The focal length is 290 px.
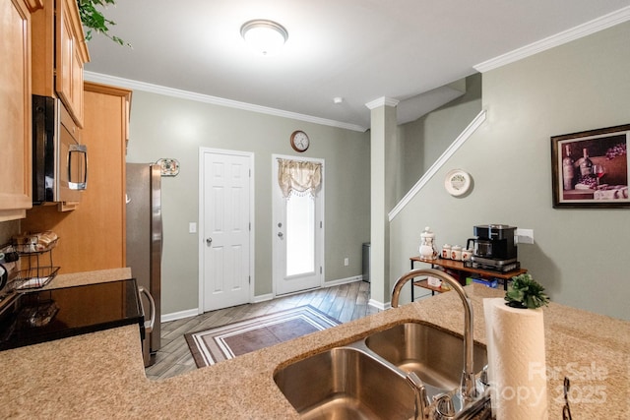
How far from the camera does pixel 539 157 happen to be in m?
2.47

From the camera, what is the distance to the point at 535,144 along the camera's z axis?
2.50 m

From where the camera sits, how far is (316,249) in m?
4.56

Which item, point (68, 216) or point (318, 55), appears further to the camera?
point (318, 55)

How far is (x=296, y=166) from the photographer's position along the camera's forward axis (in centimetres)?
429

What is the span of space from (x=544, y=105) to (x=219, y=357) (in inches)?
140

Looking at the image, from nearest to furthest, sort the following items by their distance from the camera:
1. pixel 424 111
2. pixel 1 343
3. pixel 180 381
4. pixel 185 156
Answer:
pixel 180 381
pixel 1 343
pixel 185 156
pixel 424 111

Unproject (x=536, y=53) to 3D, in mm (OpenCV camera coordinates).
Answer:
(1915, -1350, 2496)

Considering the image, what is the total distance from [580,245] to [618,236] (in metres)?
0.22

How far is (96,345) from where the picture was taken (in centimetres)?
97

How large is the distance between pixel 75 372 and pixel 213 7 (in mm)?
2185

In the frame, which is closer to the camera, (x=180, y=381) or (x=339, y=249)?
(x=180, y=381)

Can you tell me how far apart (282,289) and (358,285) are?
4.36ft

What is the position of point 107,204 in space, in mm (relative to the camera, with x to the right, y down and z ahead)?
(-1343, -38, 1875)

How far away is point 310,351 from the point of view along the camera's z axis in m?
0.96

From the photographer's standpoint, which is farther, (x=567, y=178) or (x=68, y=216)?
(x=567, y=178)

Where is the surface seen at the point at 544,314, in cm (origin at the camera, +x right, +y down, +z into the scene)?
(100, 45, 126)

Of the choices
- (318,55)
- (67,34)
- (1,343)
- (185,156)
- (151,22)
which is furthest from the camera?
(185,156)

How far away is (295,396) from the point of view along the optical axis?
3.01 feet

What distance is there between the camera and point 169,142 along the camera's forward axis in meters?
3.37

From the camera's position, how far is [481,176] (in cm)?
285

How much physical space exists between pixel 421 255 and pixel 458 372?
2.14 metres

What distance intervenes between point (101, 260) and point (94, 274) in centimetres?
13
